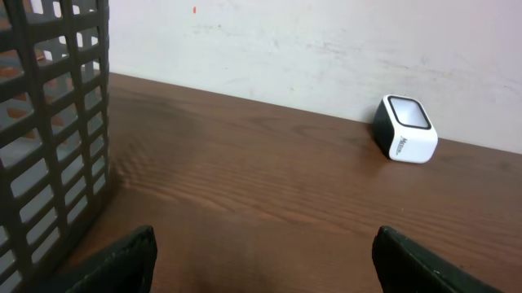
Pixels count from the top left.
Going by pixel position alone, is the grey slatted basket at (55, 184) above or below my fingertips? The grey slatted basket at (55, 184) appears above the fingertips in the camera image.
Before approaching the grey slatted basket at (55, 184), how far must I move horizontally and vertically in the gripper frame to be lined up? The gripper should go 146 millimetres left and 33 millimetres down.
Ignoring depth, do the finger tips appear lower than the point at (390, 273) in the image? No.
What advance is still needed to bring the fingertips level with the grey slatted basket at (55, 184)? About 83 millimetres.
